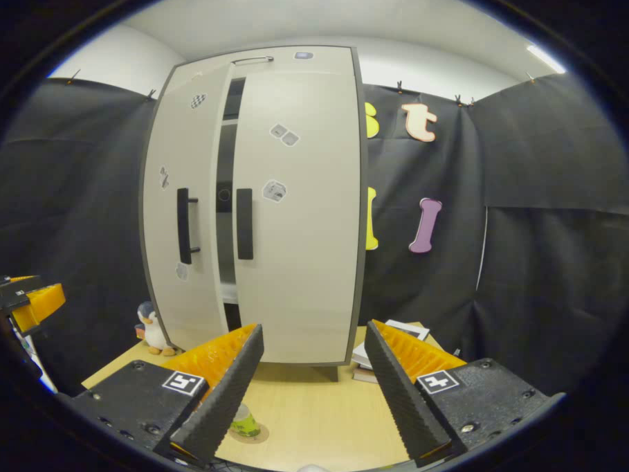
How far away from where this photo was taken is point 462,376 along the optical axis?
0.190 feet

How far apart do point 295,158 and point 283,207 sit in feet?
0.358

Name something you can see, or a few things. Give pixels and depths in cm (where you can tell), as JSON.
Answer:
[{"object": "table", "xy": [308, 415]}, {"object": "cabinet", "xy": [252, 201], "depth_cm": 39.3}, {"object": "coaster", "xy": [263, 434]}]

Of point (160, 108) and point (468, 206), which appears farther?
point (468, 206)

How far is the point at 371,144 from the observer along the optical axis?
3.051 feet

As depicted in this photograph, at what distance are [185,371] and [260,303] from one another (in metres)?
0.370

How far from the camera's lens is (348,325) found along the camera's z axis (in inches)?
18.33

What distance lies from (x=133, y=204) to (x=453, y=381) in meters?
1.155

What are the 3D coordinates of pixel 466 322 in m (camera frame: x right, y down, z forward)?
(0.898, 0.563, 0.978)

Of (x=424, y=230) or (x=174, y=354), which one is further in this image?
(x=424, y=230)

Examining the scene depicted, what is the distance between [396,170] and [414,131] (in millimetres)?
271

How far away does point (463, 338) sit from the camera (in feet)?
3.172

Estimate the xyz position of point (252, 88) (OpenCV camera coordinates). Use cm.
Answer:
(-12.8, -35.3, 35.5)

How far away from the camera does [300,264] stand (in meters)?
0.426

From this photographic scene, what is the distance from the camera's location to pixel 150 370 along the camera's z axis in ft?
0.189

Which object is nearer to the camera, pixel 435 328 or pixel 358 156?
pixel 358 156

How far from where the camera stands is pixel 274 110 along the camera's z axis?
14.60 inches

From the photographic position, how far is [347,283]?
447 millimetres
